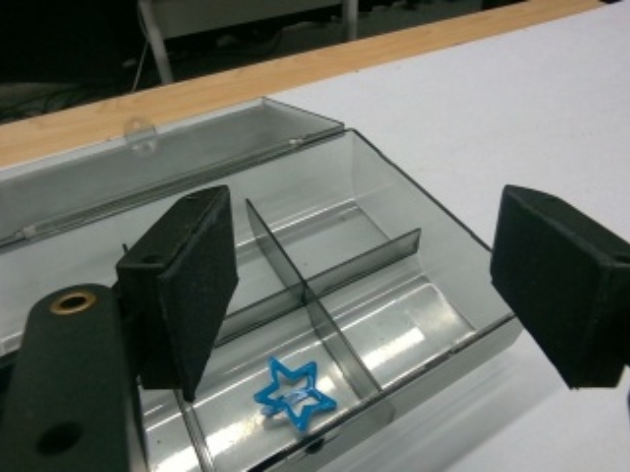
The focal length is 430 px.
Camera distance of the small blue star at (x=296, y=394)? Answer in metres.
Answer:
0.165 metres
How distant is the small blue star at (x=296, y=394) from pixel (x=380, y=50)? Answer in metres.
Answer:
0.370 metres
Compute the depth of pixel (x=89, y=144) in camera coordinates. Answer in metres.
Answer:
0.323 metres
What is the distance between the camera and pixel (x=46, y=235)? Answer in metres.
Answer:
0.178 metres
camera to pixel (x=380, y=50) longer than camera to pixel (x=178, y=437)?
Answer:
yes
What's the range from the camera to pixel (x=617, y=366)? Answer in metres.
Answer:
0.076 metres
So how far away from us is pixel (x=197, y=290) in this picture? Answer in metres.
Answer:
0.085 metres
